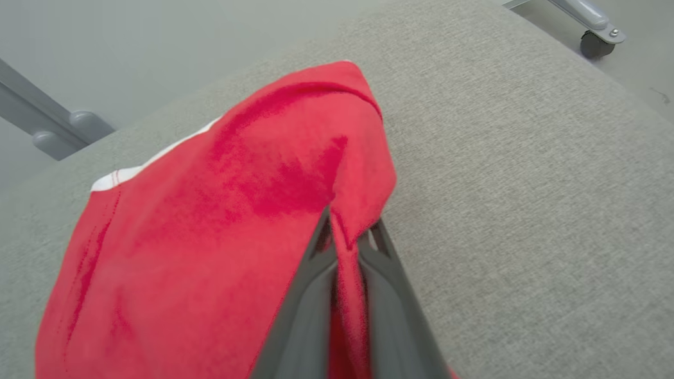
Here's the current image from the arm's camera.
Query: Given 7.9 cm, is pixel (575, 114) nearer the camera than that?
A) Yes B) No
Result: B
